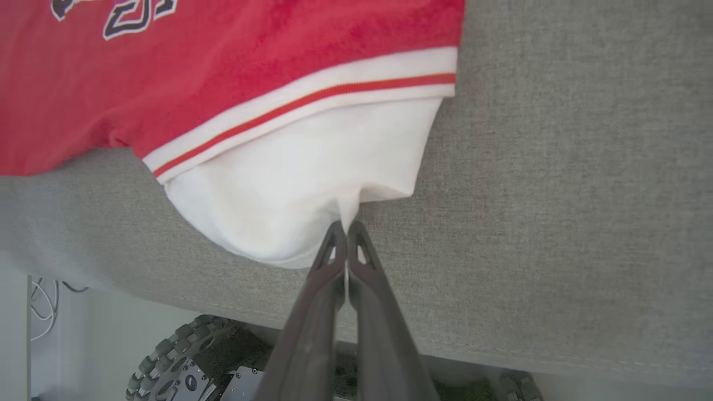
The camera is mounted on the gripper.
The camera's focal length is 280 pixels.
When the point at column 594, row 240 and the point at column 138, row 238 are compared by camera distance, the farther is the point at column 138, row 238.
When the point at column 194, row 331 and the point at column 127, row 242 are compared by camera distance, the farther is the point at column 194, row 331.
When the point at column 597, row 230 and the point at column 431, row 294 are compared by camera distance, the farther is the point at column 431, row 294.
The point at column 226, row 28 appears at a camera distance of five inches.
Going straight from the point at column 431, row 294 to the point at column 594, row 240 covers three inches.
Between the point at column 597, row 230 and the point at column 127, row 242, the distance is eleven inches.
